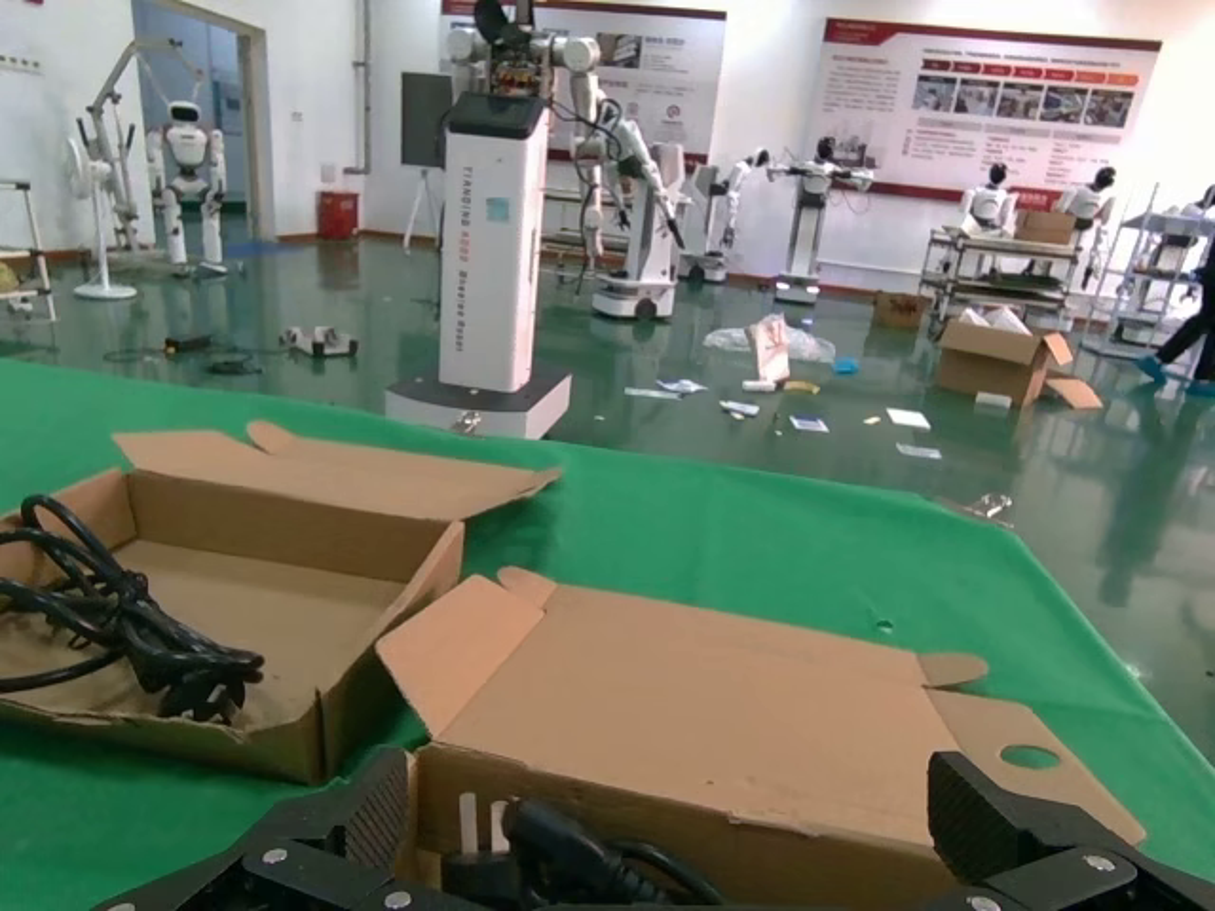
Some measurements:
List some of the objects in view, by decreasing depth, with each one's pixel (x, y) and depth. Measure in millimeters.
1. white humanoid robot: [703, 259]; 6817 mm
2. red bin: [336, 211]; 6693 mm
3. white humanoid robot: [800, 283]; 6671 mm
4. wall poster board: [663, 65]; 6449 mm
5. wall poster board: [927, 109]; 6107 mm
6. metal cart: [957, 270]; 5723 mm
7. white humanoid robot: [644, 289]; 5644 mm
8. white humanoid robot: [990, 207]; 5638 mm
9. white humanoid robot: [1092, 204]; 5411 mm
10. white humanoid robot: [198, 154]; 5330 mm
11. metal cart: [1157, 266]; 5261 mm
12. clear plastic bag: [803, 346]; 5039 mm
13. white pedestal fan: [88, 177]; 4722 mm
14. open cardboard box: [974, 359]; 4586 mm
15. metal cart: [19, 300]; 4135 mm
16. white humanoid robot: [485, 376]; 2670 mm
17. open cardboard box: [299, 553]; 508 mm
18. black power cable: [111, 608]; 389 mm
19. open cardboard box: [786, 765]; 318 mm
20. black power plug: [490, 877]; 258 mm

